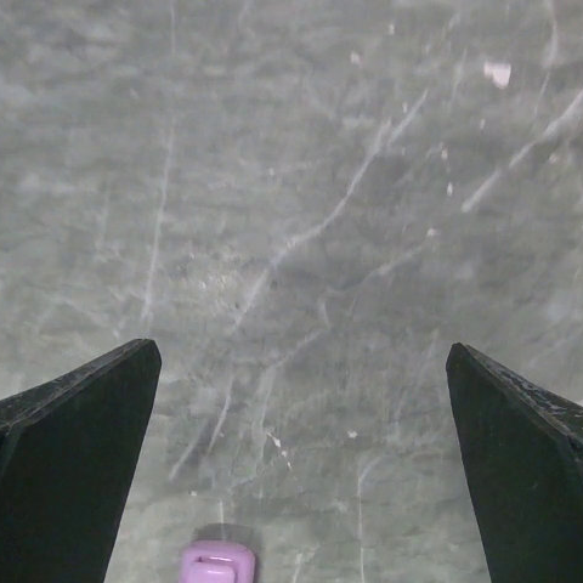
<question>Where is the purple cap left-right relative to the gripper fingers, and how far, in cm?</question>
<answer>2.6 cm to the left.</answer>
